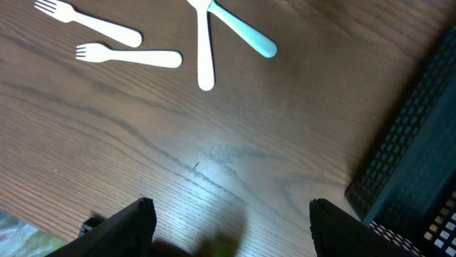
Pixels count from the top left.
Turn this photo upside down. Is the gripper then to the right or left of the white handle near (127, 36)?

Left

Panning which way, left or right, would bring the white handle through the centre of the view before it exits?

Left

